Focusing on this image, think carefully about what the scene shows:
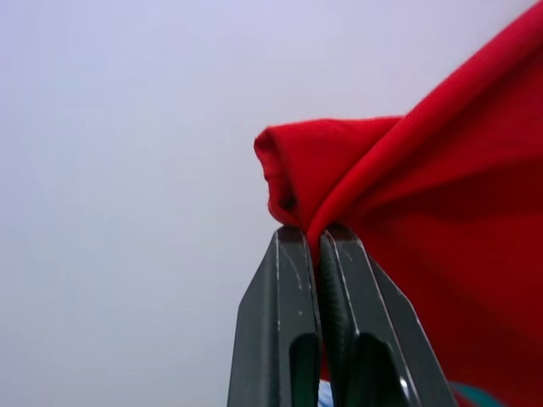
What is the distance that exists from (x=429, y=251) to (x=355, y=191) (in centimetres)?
3.6

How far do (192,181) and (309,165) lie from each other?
0.421m

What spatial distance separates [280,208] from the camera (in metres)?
0.094

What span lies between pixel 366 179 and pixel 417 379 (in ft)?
0.156

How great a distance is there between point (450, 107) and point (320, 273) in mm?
51

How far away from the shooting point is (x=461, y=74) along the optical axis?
7.9cm

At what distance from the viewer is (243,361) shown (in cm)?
6.0

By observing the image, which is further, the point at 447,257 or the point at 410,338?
the point at 447,257

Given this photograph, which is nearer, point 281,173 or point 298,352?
point 298,352

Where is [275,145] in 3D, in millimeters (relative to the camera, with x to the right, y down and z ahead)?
(1, -16, 95)

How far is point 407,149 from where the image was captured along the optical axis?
0.280 feet

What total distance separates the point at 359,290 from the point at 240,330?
26mm

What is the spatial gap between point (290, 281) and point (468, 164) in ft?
0.204

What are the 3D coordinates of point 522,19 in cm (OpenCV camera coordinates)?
(5.9, -4.3, 7.8)

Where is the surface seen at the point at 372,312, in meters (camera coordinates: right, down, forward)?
(0.020, 0.021, 0.065)

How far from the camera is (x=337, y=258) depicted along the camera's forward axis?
76 millimetres

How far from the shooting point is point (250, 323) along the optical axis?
0.066 m

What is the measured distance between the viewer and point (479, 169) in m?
0.093

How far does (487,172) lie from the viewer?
3.69 inches

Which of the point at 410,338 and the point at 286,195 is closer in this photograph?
the point at 410,338

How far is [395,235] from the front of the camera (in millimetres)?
102
